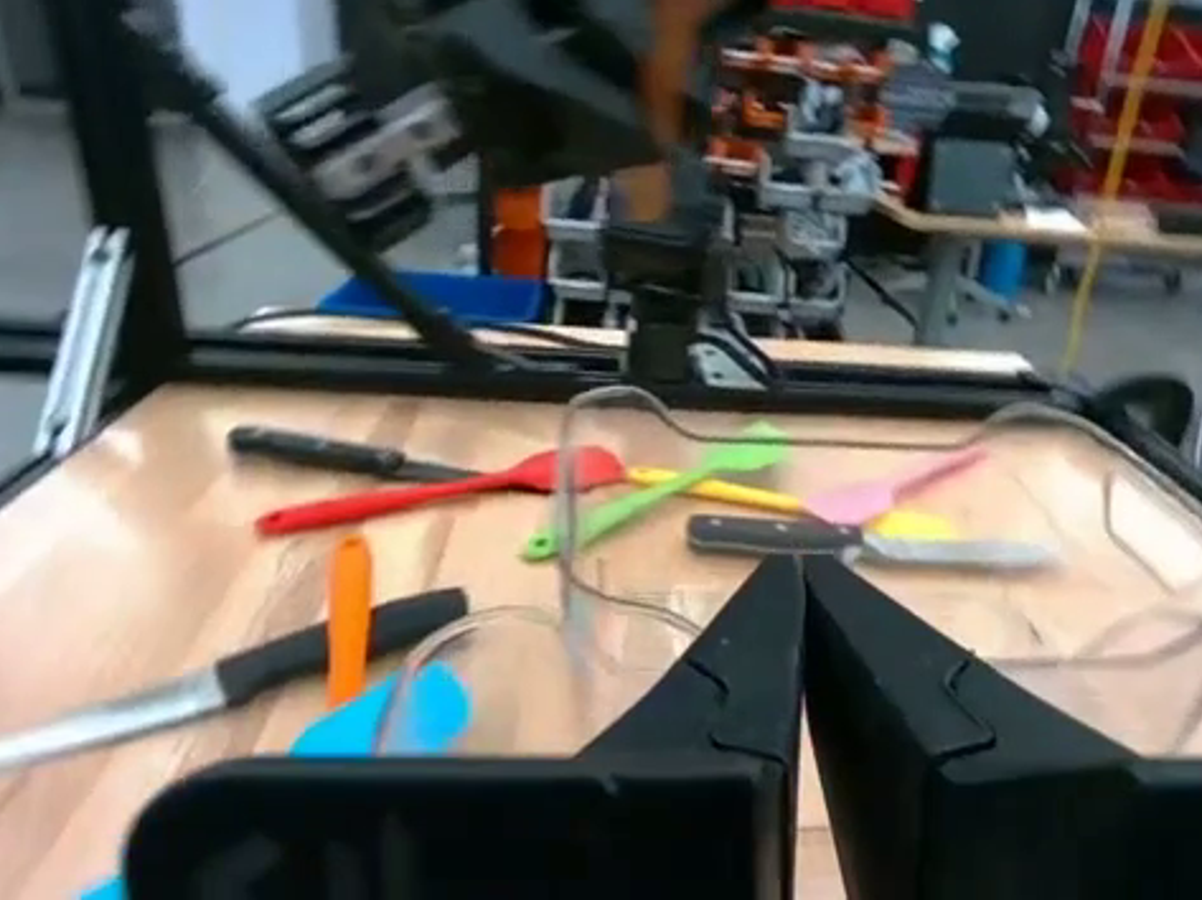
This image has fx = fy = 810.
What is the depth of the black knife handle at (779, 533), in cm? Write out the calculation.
Actual size ≈ 10.2 cm
Opposite edges: (689, 533), (860, 533)
Size in the image = 860 − 689 = 171 px
Distance = focal length × actual size / size in the image = 810 × 10.2 / 171 = 48.3 cm
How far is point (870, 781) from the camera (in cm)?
7.2
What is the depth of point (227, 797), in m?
0.033
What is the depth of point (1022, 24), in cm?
417.4
